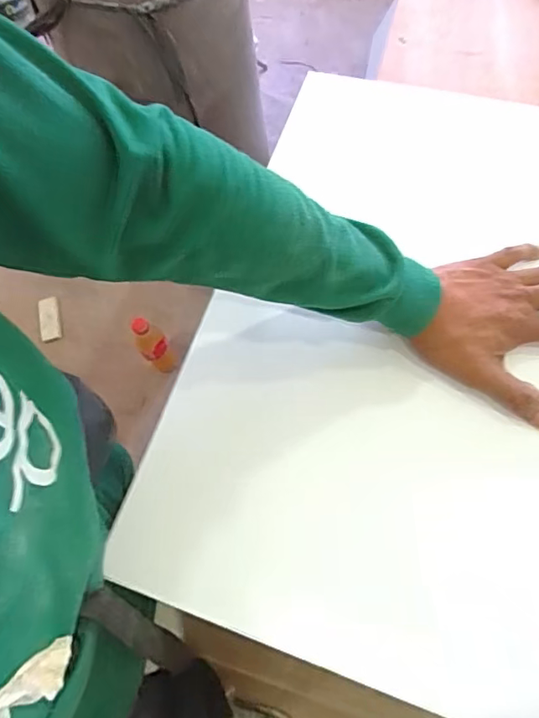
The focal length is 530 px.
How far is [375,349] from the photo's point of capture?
481 mm

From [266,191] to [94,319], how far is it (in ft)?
2.877

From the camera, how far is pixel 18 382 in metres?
0.330

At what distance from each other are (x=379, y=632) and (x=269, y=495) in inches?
4.67

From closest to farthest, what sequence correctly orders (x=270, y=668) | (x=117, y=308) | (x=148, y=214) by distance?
(x=148, y=214) → (x=117, y=308) → (x=270, y=668)

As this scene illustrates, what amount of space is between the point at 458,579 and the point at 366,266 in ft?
0.769

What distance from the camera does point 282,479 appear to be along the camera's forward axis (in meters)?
0.453

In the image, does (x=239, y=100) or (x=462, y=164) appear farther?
(x=239, y=100)

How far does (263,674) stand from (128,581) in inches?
37.18

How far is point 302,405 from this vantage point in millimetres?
470

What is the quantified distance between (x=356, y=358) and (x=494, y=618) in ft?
0.686

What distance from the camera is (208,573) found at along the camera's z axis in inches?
17.14

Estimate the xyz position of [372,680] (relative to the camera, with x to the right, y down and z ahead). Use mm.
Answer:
(70, 208, 402)

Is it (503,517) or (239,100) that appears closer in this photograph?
(503,517)

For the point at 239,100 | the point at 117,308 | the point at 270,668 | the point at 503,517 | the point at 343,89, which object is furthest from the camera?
the point at 270,668

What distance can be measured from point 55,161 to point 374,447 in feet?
1.056

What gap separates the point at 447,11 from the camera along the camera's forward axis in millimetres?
680

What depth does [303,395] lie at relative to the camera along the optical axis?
1.552ft

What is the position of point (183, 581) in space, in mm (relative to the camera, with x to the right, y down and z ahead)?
(-63, 159, 435)

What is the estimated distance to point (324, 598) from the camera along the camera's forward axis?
424 millimetres

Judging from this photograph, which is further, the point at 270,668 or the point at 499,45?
the point at 270,668

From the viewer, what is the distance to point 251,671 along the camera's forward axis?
1.252m

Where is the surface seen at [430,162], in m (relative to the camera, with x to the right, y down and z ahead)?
(0.208, -0.255, 0.637)
